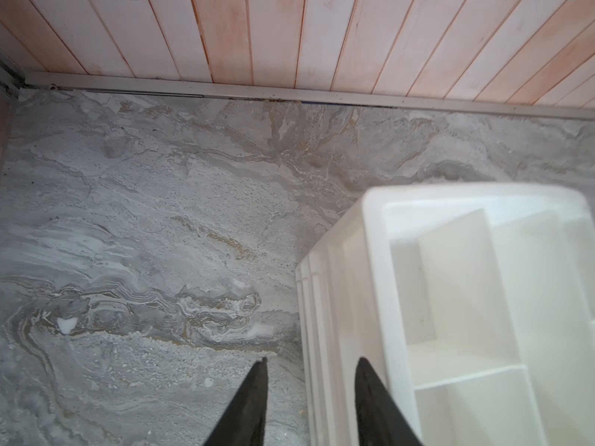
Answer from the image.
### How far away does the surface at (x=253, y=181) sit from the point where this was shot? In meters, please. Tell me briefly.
The camera depth at the surface at (x=253, y=181) is 0.370 m.

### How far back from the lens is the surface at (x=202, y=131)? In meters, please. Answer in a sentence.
Along the camera's viewing axis, the surface at (x=202, y=131) is 0.383 m out.

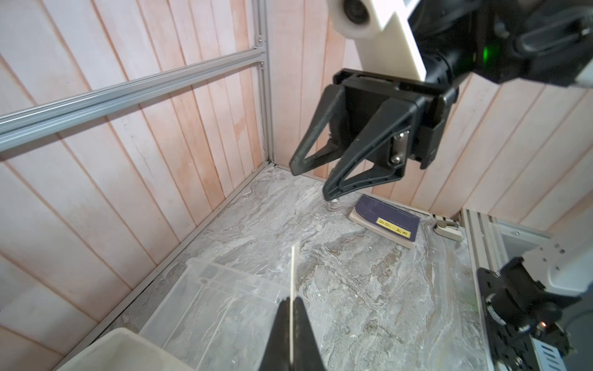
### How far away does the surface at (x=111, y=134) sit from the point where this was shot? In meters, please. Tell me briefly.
The camera depth at the surface at (x=111, y=134) is 0.396 m.

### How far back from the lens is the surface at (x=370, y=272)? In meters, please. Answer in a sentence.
Along the camera's viewing axis, the surface at (x=370, y=272) is 0.517 m out.

